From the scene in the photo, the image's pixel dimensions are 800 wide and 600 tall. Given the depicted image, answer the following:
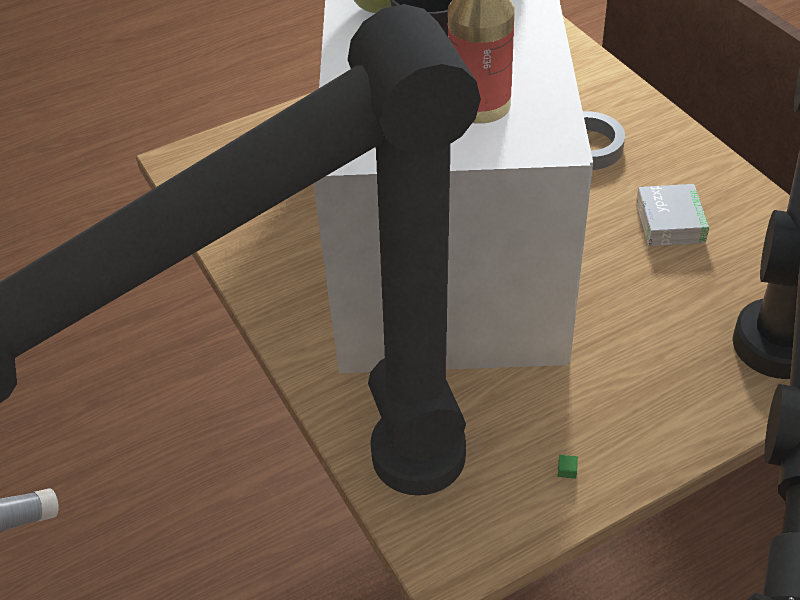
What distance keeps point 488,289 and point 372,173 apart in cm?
20.6

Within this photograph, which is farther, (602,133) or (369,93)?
(602,133)

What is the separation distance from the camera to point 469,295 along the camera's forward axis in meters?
1.170

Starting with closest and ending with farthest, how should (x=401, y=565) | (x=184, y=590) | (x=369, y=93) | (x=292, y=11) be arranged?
1. (x=369, y=93)
2. (x=401, y=565)
3. (x=184, y=590)
4. (x=292, y=11)

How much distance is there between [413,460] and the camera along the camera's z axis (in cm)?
113.2

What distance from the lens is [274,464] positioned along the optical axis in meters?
1.947

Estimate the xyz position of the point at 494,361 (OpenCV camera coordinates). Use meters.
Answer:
(0.111, 0.072, 1.253)

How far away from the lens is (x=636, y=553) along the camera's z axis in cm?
179.2

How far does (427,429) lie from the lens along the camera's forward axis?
1.072 metres

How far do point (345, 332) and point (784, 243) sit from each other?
48.5cm

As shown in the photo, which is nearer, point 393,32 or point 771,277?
point 393,32

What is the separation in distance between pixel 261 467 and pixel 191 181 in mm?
1186

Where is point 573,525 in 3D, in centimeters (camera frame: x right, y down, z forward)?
(18.1, 23.6, 111.2)

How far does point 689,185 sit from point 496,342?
1.292 ft

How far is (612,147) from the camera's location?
1.493 m

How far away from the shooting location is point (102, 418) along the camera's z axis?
203.6 centimetres

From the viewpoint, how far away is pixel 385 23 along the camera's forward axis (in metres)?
0.803

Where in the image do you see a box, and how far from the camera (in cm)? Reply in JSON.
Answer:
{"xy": [672, 215], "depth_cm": 138.5}
